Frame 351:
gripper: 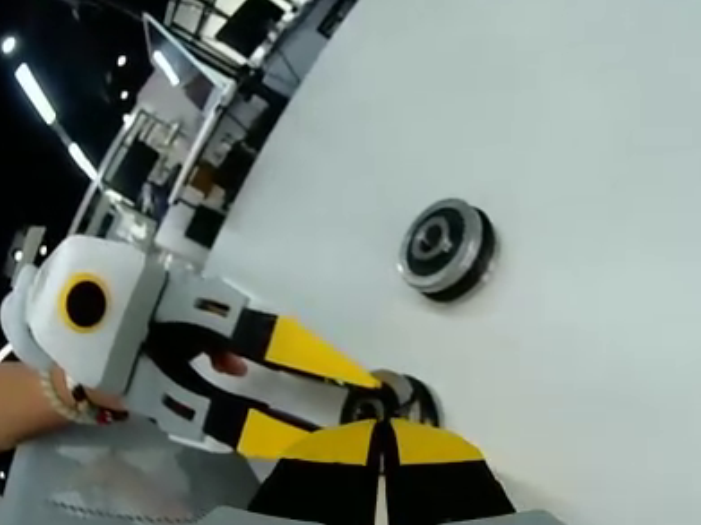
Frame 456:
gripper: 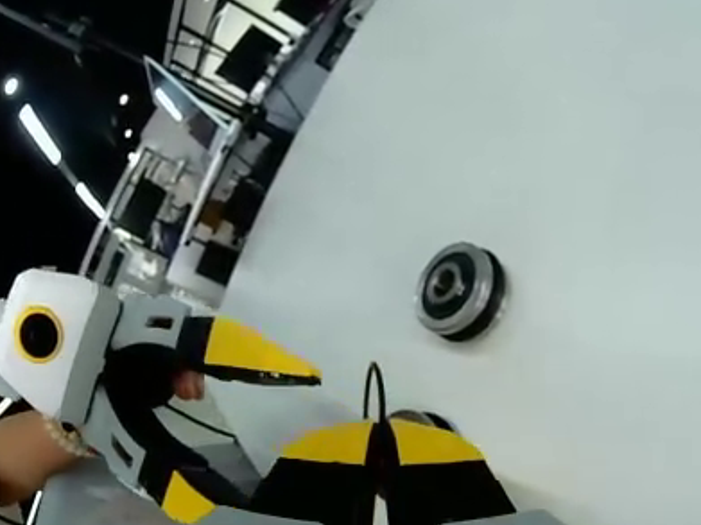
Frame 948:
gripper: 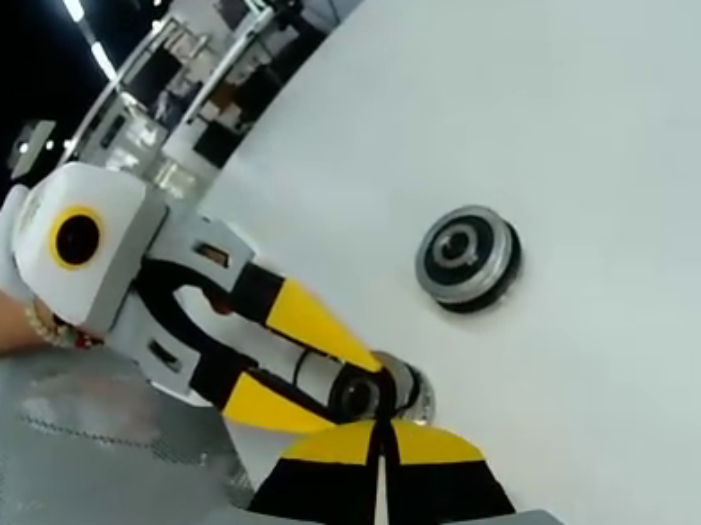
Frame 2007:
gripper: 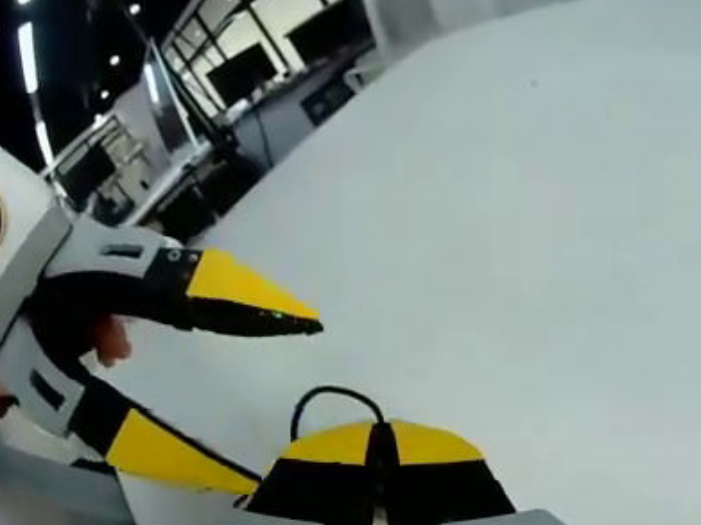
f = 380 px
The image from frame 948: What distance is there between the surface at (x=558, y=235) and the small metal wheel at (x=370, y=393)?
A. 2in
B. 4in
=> B
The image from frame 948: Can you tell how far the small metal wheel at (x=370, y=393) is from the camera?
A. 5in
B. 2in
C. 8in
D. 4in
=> A
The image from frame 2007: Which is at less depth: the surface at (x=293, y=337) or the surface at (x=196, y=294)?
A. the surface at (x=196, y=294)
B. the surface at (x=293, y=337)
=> A
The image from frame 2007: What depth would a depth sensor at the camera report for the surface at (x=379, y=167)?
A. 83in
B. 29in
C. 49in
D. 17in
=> D
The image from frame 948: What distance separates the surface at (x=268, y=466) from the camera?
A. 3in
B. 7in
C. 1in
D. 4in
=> B
